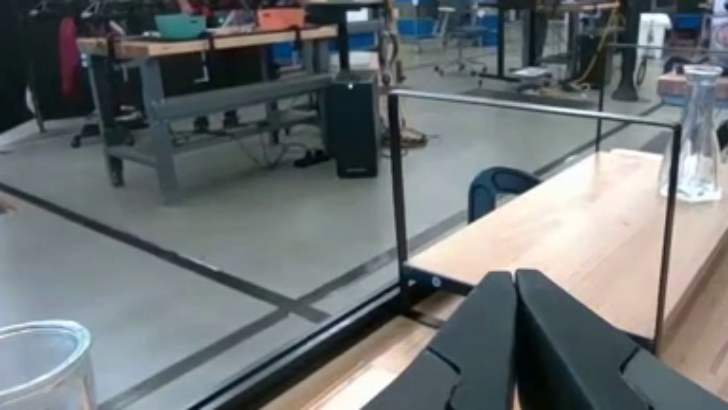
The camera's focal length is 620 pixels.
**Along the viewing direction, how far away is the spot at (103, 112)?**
381.5 cm

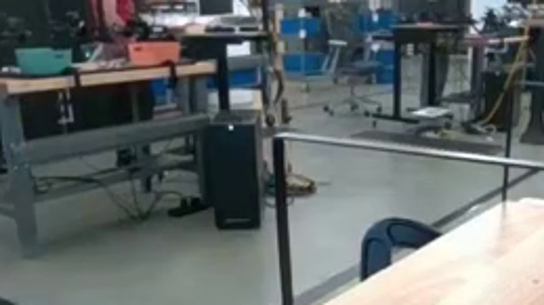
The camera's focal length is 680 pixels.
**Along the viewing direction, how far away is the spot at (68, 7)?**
469.2 cm

